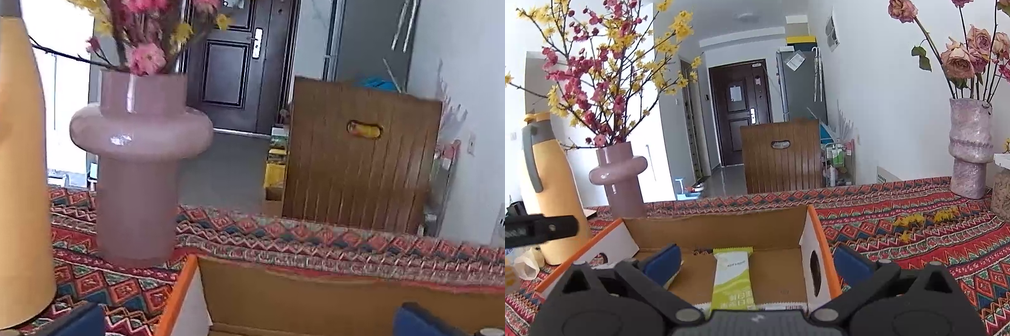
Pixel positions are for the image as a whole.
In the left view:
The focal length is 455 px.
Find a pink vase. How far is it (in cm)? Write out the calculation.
Pixel: (138, 179)
Opposite edges: (73, 142), (178, 179)
Span in pixels = √((178 - 73)² + (179 - 142)²) = 111 px
Real span ≈ 11.4 cm
Distance from the camera = focal length × real span / span in pixels = 455 × 11.4 / 111 = 46.7 cm
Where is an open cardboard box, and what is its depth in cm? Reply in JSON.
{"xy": [353, 298], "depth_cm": 36.1}
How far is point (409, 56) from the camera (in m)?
2.852
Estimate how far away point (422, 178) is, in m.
1.147
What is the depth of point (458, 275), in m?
0.530
